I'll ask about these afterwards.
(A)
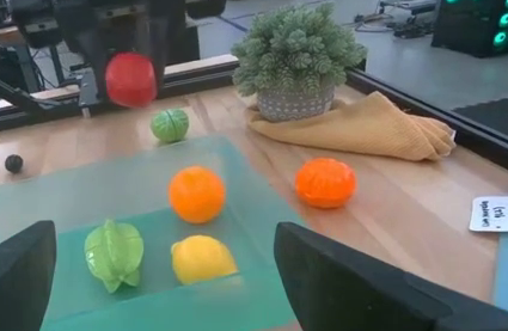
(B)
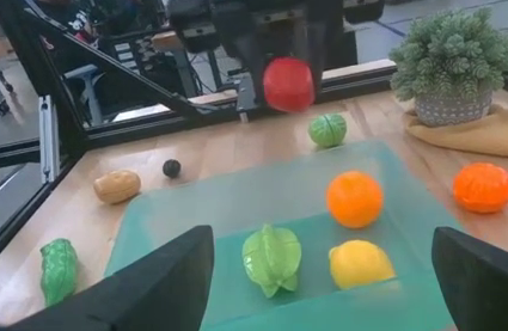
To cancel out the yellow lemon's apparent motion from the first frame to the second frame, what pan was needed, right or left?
right

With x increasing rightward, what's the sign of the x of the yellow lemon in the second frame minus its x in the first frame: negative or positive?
positive

